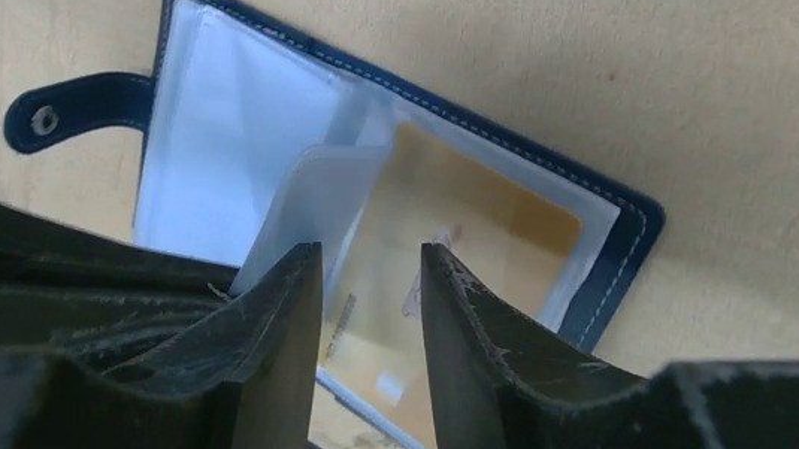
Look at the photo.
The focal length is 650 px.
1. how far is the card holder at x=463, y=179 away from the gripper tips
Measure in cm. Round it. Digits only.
4
